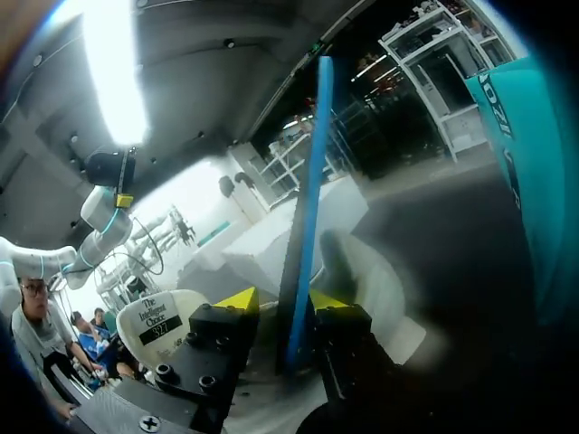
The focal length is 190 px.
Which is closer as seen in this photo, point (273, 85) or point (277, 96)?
point (273, 85)

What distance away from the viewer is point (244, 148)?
520.0 centimetres

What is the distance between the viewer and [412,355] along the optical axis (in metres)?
0.10

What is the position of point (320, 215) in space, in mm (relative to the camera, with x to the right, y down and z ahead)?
(70, -5, 358)

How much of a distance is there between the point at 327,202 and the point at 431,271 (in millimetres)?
241

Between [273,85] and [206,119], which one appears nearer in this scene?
[273,85]

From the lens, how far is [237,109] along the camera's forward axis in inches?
154.06

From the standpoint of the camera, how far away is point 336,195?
15.16 inches

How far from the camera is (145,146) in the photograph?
318.1cm

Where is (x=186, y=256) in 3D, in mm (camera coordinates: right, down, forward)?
(-2176, 859, 3850)

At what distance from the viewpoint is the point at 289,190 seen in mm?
5126

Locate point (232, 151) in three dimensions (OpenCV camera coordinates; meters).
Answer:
(-1.420, -1.869, 5.000)

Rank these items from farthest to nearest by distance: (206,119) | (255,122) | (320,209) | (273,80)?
(255,122)
(206,119)
(273,80)
(320,209)

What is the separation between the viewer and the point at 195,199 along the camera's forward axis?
4.29m

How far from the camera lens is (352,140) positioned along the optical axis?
373.7 cm

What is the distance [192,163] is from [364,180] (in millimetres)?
4075

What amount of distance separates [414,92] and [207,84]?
3.70 metres

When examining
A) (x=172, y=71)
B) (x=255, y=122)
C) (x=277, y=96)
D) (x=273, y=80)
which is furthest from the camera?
(x=255, y=122)

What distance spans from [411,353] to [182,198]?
4.81 m

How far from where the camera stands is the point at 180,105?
9.184 feet

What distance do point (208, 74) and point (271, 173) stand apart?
3.20 metres

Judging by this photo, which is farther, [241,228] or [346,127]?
[346,127]

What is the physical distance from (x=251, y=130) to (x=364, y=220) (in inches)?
199.93
